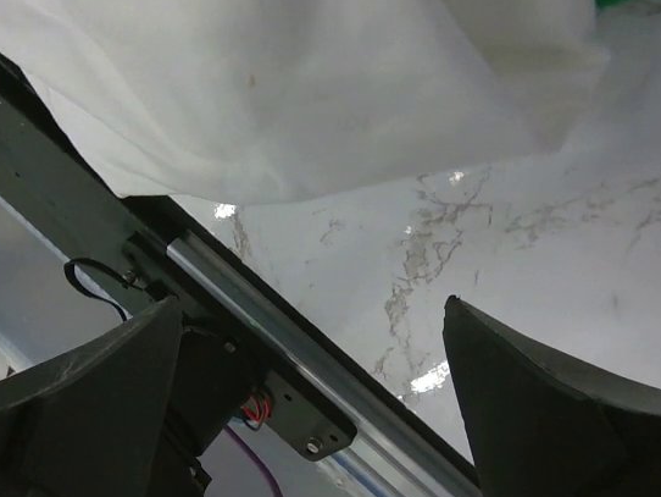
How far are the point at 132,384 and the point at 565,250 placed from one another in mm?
149

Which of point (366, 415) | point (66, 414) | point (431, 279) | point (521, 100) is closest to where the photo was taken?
point (66, 414)

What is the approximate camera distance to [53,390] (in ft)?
0.269

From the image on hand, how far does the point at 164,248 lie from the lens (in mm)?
308

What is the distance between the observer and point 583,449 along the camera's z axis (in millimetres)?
73

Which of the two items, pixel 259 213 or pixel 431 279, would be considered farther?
pixel 259 213

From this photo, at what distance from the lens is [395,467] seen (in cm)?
31.3

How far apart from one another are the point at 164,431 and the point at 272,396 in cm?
8.1

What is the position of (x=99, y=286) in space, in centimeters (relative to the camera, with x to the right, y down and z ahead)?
(-17.6, 2.9, 35.6)

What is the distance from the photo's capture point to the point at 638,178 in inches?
5.85

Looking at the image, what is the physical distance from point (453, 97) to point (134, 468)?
0.112m

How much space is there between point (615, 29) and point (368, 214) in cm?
10.8

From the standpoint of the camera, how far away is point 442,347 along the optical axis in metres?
0.231

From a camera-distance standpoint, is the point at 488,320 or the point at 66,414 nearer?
the point at 66,414

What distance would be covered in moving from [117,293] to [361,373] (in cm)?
19.9

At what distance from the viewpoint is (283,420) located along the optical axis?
337mm

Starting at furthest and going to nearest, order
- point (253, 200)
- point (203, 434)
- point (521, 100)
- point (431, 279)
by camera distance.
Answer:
point (203, 434), point (431, 279), point (253, 200), point (521, 100)

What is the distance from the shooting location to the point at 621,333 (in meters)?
0.180

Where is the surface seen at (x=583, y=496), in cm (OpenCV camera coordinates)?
(3.9, 3.8, 7.3)

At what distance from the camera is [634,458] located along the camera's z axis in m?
0.062

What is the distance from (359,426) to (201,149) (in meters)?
0.220

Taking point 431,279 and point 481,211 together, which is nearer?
point 481,211

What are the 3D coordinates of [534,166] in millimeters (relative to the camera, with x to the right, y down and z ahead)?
(69, -28, 162)
